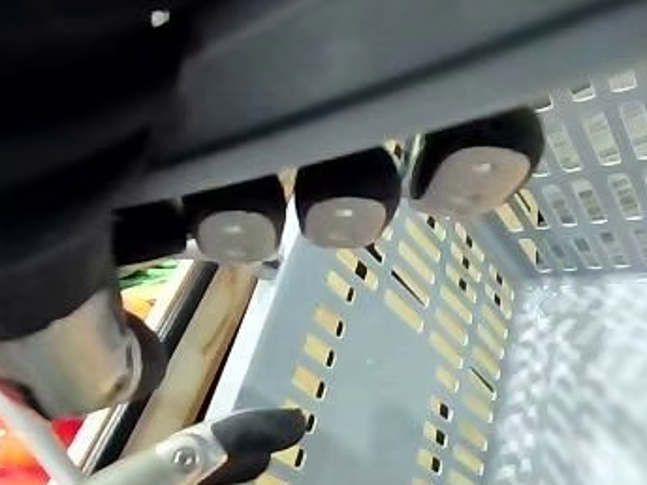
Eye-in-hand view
Prompt: I want to know how far point x=93, y=4 is from the camera.
A. 5 cm B. 9 cm
Response: A. 5 cm

Prompt: In this picture, how far from the camera is point x=224, y=138?
A. 15 cm B. 4 cm C. 7 cm D. 10 cm
Response: C. 7 cm

Prompt: Which lies at the greater depth: point x=493, y=376 or point x=328, y=85?
A. point x=328, y=85 B. point x=493, y=376
Response: B. point x=493, y=376

Prompt: Give the depth of point x=473, y=143 relative to the camera.
A. 15 cm B. 5 cm C. 9 cm
Response: C. 9 cm

Prompt: Could you figure out which of point x=612, y=352 and point x=189, y=185 is farther away?
A. point x=612, y=352 B. point x=189, y=185
Response: A. point x=612, y=352

Prompt: how far apart point x=224, y=138 and point x=93, y=4
Roughly is fine.
Response: 2 cm

